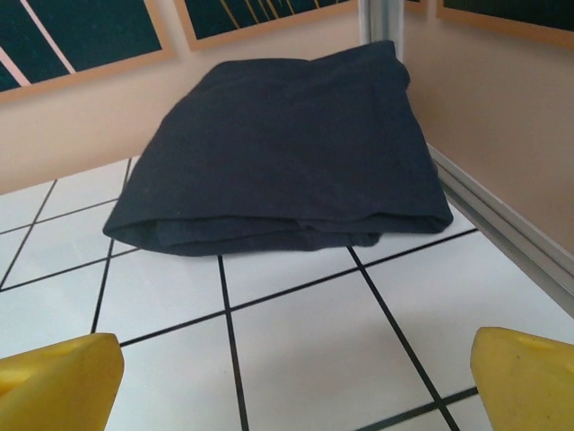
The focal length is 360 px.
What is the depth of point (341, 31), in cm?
45.7
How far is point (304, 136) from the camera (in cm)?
27.3
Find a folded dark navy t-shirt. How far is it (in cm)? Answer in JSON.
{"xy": [287, 153], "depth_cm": 26.2}
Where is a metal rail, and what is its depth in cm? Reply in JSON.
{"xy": [503, 233], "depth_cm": 27.6}
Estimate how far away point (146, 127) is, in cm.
46.2
